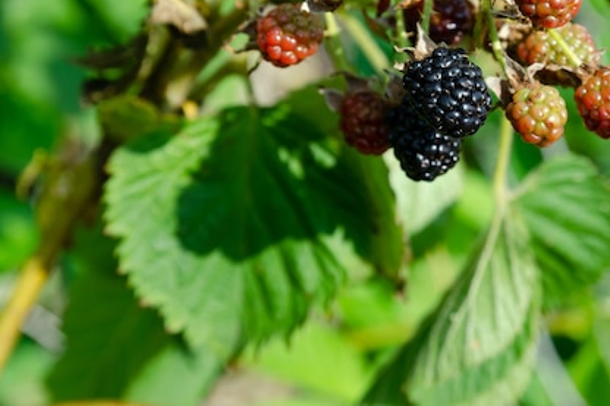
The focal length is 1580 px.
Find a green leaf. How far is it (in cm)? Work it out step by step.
Position in the image: (228, 226)
Endpoints: (142, 138), (310, 305)
Span in the image = sqrt((310 - 142)**2 + (305 - 138)**2) = 237 px
True span ~ 5.4 cm
Distance from the camera = focal length * true span / span in the image = 1580 * 5.4 / 237 = 36.0 cm
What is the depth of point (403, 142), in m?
0.297
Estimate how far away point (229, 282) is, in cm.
36.2
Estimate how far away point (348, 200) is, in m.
0.354
